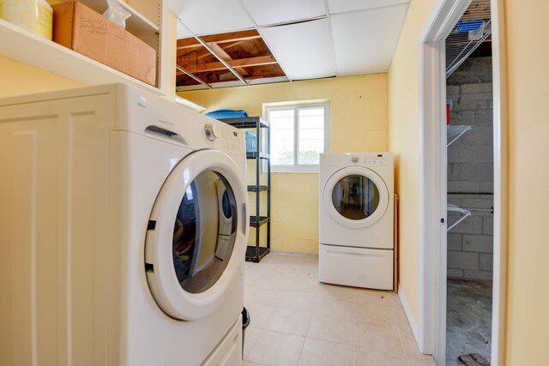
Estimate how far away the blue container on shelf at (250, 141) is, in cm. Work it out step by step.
Edge pixels: (250, 131), (252, 152)
True size: about 26.5 cm
Size in the image = sqrt((252 - 250)^2 + (152 - 131)^2) = 21 px
Focal length: about 250 px
Distance from the camera = focal length * true size / size in the image = 250 * 26.5 / 21 = 315.5 cm
